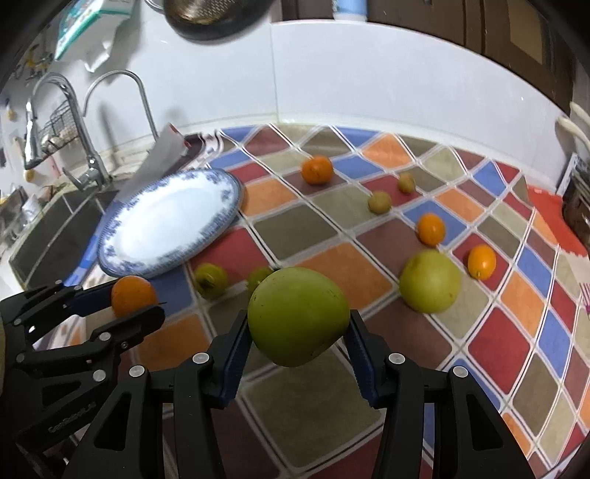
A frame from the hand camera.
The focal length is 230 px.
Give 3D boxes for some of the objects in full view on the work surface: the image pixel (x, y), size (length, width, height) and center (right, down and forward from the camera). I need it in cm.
1. small green fruit: [211, 280]; [2.6, 2.3, 2.5]; [-6.7, 3.6, 17.7] cm

